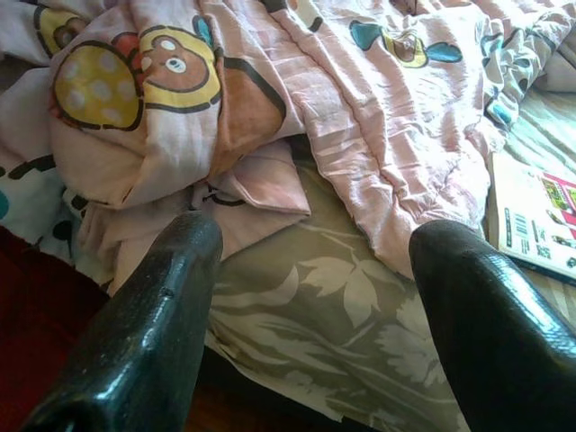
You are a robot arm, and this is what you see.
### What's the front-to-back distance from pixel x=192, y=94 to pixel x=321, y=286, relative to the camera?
About 6.4 cm.

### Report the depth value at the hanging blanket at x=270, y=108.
About 28.1 cm.

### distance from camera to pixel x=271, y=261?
About 31.4 cm.

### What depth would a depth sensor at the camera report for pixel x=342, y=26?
About 44.2 cm.

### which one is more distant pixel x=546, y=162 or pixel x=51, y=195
Pixel x=546, y=162.

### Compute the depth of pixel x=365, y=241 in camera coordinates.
About 31.2 cm.

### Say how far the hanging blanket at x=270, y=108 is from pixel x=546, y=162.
About 38.0 cm.

